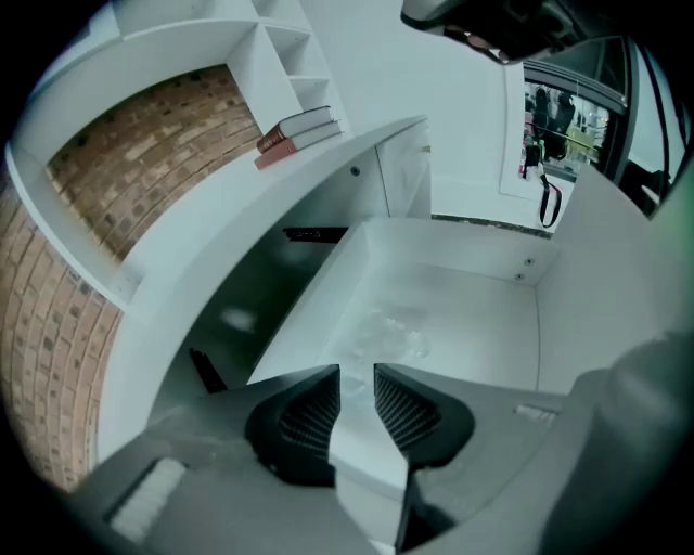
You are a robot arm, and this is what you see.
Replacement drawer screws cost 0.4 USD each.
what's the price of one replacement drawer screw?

One replacement drawer screw costs 0.4 USD.

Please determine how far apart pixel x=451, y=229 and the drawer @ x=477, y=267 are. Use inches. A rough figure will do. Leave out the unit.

3

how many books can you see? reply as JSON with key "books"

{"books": 2}

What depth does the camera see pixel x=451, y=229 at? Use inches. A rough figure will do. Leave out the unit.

8

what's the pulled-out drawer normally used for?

It's used for storing things inside furniture.

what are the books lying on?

a white ledge

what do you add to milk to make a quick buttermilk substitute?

lemon juice or vinegar

